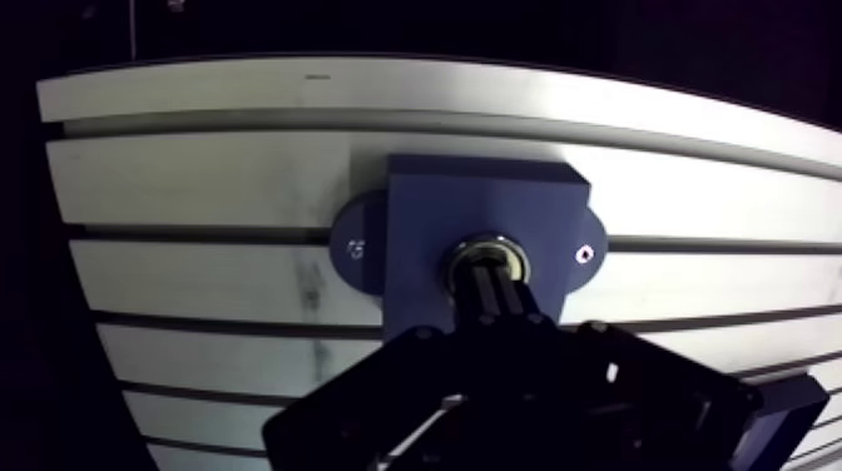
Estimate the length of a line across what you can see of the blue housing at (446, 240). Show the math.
True span ≈ 11.5 cm
Opposite edges: (330, 255), (601, 221)
Apparent span = √((601 − 330)² + (255 − 221)²) = 273 px
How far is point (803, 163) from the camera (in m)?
0.199
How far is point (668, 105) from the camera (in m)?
0.179
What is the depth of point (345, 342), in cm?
22.6
